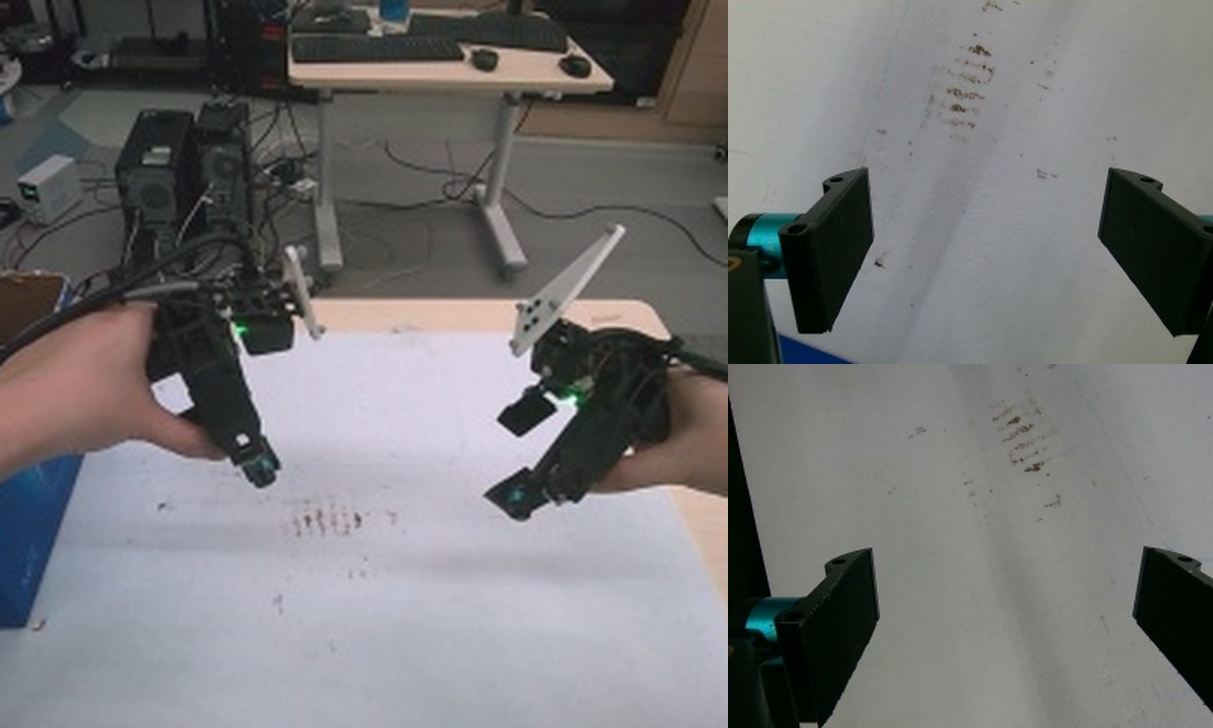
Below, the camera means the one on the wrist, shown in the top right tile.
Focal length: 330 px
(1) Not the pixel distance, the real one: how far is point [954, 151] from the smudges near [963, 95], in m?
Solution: They're about 0.043 m apart.
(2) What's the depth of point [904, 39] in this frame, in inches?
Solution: That's 9.7 in.
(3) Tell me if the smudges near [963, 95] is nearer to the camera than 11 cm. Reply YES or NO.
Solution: NO
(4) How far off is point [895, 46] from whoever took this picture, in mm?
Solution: Close to 245 mm.
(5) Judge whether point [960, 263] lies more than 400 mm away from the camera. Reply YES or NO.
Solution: NO
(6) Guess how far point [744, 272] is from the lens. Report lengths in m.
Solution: I'd estimate 0.062 m.
